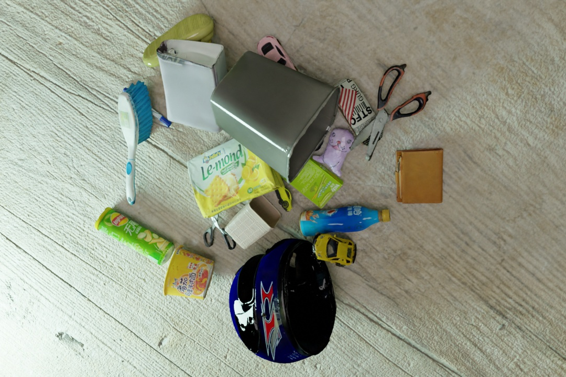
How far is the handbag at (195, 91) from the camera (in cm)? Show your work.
Opposite edges: (191, 40), (191, 127)
Actual size parallel to the image plane ≈ 19.8 cm
Size in the image = 127 − 40 = 87 px
Focal length ≈ 480 px
Depth = focal length × actual size / size in the image = 480 × 19.8 / 87 = 109.2 cm
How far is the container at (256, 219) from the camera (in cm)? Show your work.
Opposite edges: (234, 240), (271, 204)
Actual size parallel to the image plane ≈ 13.4 cm
Size in the image = √((271 − 234)² + (240 − 204)²) = 52 px
Depth = focal length × actual size / size in the image = 480 × 13.4 / 52 = 123.7 cm
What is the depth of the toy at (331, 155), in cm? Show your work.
Opposite edges: (350, 132), (326, 166)
Actual size parallel to the image plane ≈ 10.0 cm
Size in the image = √((350 − 326)² + (166 − 132)²) = 42 px
Depth = focal length × actual size / size in the image = 480 × 10.0 / 42 = 114.3 cm
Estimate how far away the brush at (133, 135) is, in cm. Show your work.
Opposite edges: (123, 89), (134, 203)
Actual size parallel to the image plane ≈ 29.0 cm
Size in the image = √((134 − 123)² + (203 − 89)²) = 115 px
Depth = focal length × actual size / size in the image = 480 × 29.0 / 115 = 121.0 cm
